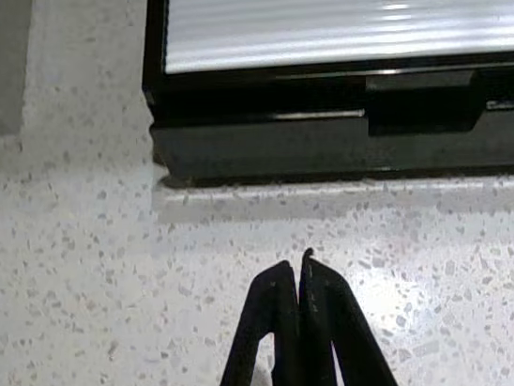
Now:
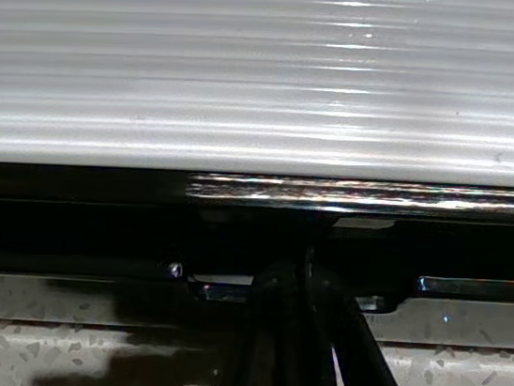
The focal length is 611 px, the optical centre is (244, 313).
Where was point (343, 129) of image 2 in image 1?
[441, 32]
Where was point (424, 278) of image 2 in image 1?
[489, 102]
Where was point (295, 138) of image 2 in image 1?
[417, 39]
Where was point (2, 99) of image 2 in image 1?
[268, 37]
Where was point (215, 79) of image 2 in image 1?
[372, 16]
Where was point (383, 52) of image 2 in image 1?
out of view
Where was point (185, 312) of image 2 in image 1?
[356, 150]
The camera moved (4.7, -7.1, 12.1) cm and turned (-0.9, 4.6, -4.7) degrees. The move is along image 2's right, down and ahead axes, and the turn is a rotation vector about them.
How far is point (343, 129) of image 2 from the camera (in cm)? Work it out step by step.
Same point in image 1: (441, 32)
Lens distortion: small
With the camera's turn undone = (441, 32) rotated by (0.9, -4.6, 4.7) degrees = (411, 42)
Shift in y = 42 - 129 = -87 px
Pixels from centre = 42 - 313 = -271 px
Depth = (focal length * move down - pixels from centre * move ahead) / shift = (611 * (-7.1) - (-271) * 12.1) / (-87) = (-4338.1 - (-3279.1)) / (-87) = -1059 / (-87) = 12.2 cm
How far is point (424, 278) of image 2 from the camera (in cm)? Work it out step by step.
Same point in image 1: (489, 102)
Lens distortion: small
With the camera's turn undone = (489, 102) rotated by (0.9, -4.6, 4.7) degrees = (451, 116)
Shift in y = 116 - 278 = -162 px
Pixels from centre = 116 - 313 = -197 px
Depth = (focal length * move down - pixels from centre * move ahead) / shift = (611 * (-7.1) - (-197) * 12.1) / (-162) = (-4338.1 - (-2383.7)) / (-162) = -1954.4 / (-162) = 12.1 cm
